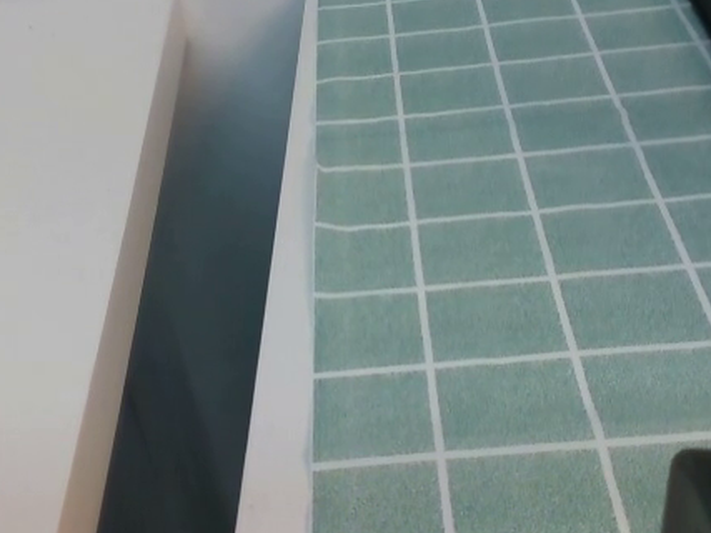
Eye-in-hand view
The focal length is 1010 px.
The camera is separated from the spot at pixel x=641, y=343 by 35 centimeters.
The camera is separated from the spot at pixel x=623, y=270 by 38 centimeters.
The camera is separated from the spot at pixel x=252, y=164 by 67 centimeters.
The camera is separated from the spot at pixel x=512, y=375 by 35 centimeters.
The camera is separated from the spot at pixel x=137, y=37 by 56 centimeters.
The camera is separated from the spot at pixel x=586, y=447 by 32 centimeters.
